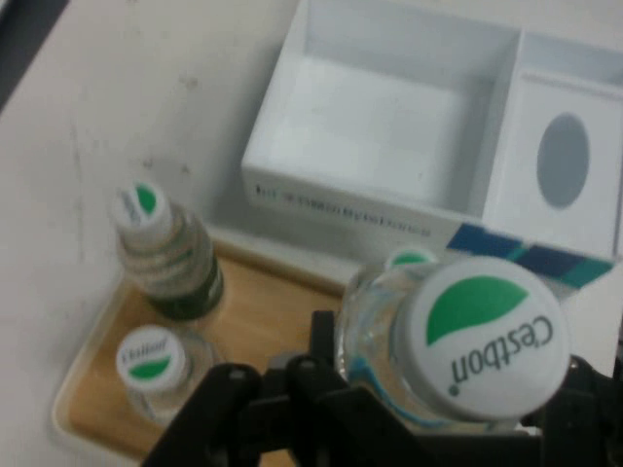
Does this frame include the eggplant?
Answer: No.
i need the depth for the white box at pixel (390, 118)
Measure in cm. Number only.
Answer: 56.2
